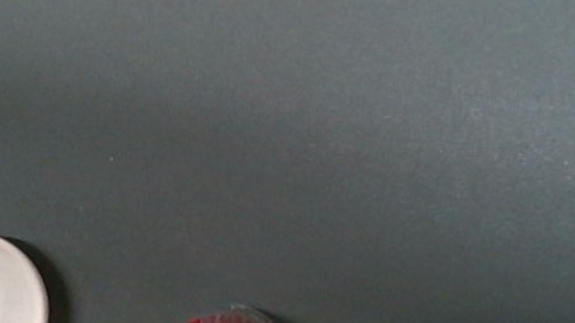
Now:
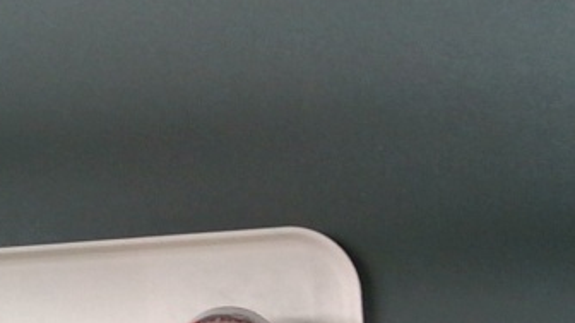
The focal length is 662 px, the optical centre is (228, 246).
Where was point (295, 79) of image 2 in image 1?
[33, 56]
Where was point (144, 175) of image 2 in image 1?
out of view
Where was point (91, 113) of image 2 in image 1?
out of view
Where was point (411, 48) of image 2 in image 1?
[172, 51]
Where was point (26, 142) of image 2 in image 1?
out of view
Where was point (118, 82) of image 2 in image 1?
out of view
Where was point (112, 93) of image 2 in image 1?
out of view
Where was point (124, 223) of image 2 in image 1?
out of view
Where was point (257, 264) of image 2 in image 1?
out of view
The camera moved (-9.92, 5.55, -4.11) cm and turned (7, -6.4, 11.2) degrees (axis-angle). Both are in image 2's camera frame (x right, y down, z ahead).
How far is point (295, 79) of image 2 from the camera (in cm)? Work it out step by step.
Same point in image 1: (33, 56)
Lens distortion: small
Without the rotation = (33, 56) rotated by (-7, 6.4, -11.2) degrees = (91, 177)
Shift in x = 91 - 295 = -204 px
Pixels from centre = 91 - 228 = -137 px
Depth = (focal length * move right - pixels from centre * move ahead) / shift = (662 * (-9.92) - (-137) * (-4.11)) / (-204) = (-6567.04 - 563.07) / (-204) = -7130.11 / (-204) = 35.0 cm
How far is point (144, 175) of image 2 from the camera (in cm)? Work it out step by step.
Same point in image 1: out of view, so can't triangulate
Estimated depth ≈ 35.6 cm
